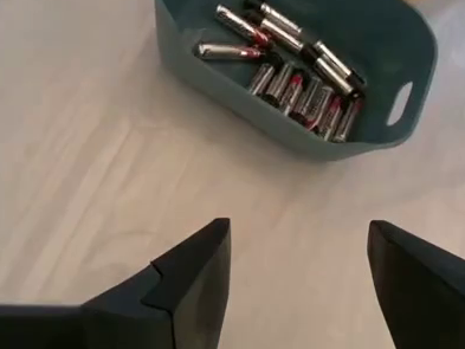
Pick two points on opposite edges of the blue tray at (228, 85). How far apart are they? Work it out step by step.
True size ≈ 15.8 cm
Edges: (161, 57), (437, 57)
Size in the image = 437 - 161 = 276 px
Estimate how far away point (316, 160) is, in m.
0.241
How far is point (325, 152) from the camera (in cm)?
21.5
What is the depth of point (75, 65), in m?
0.211
